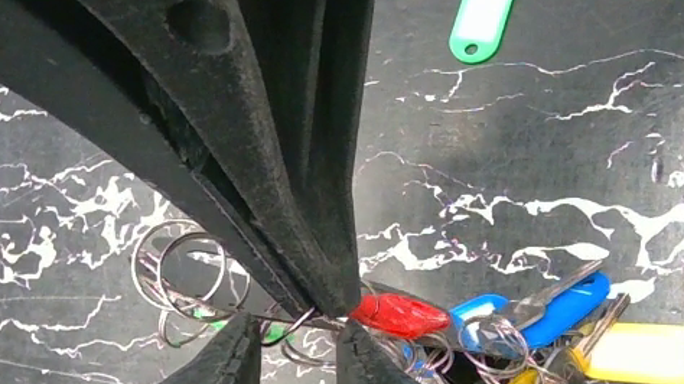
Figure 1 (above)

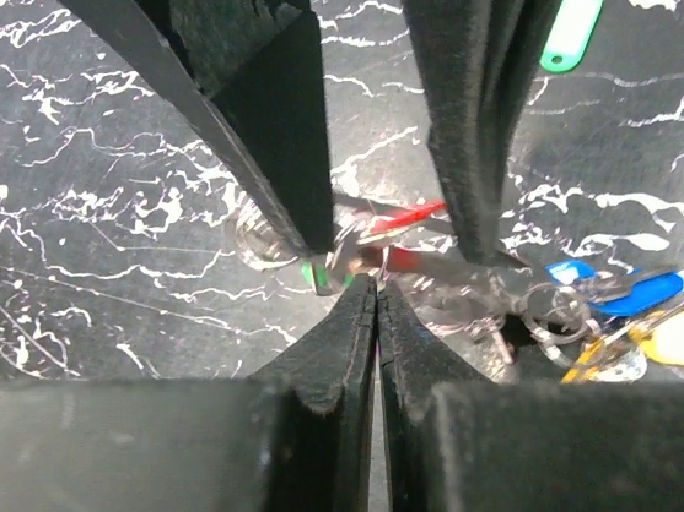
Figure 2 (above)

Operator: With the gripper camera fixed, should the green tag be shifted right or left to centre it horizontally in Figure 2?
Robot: left
